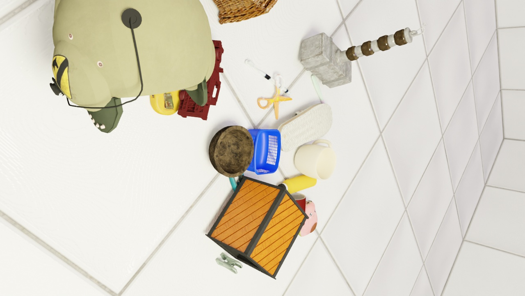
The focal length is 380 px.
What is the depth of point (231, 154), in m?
0.858
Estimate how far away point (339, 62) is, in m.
0.973
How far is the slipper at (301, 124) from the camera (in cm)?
108.7
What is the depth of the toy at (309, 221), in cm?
116.2
